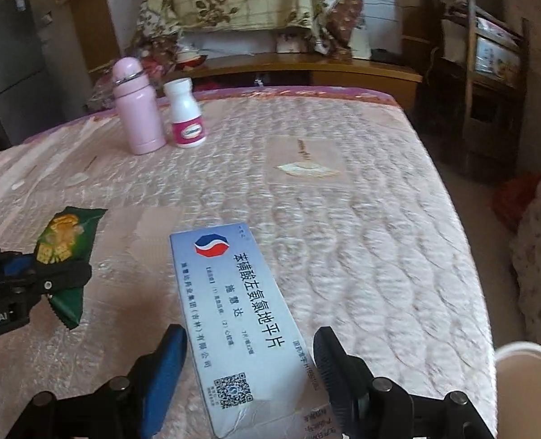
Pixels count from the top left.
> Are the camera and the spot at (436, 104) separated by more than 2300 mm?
no
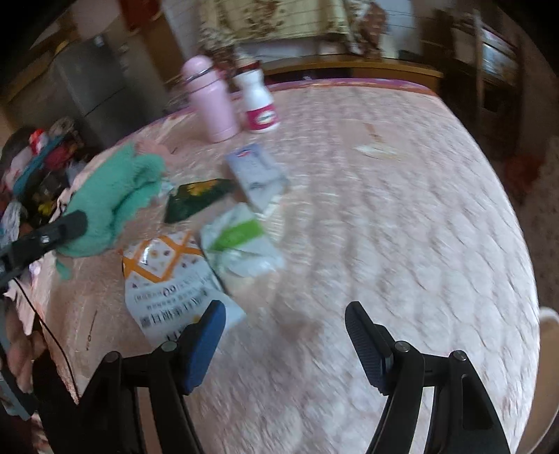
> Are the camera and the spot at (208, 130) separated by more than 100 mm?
yes
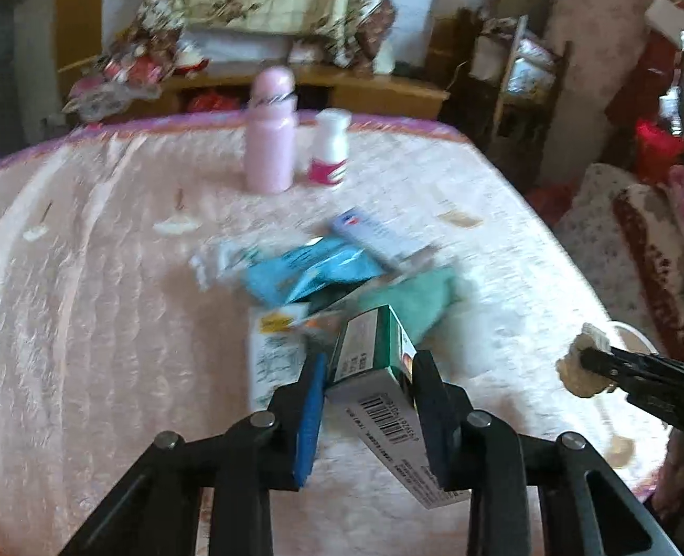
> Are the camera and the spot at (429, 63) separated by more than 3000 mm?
no
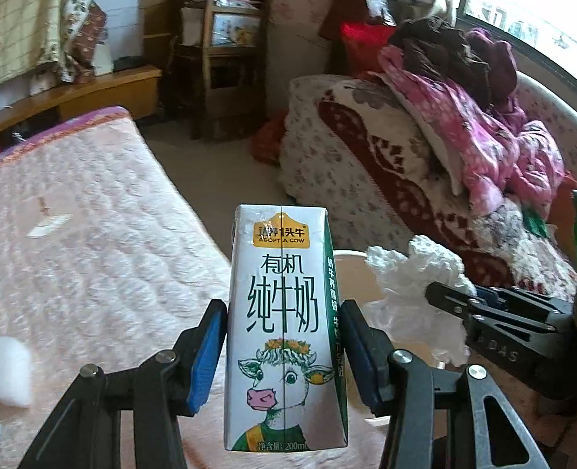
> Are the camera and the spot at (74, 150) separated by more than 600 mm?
no
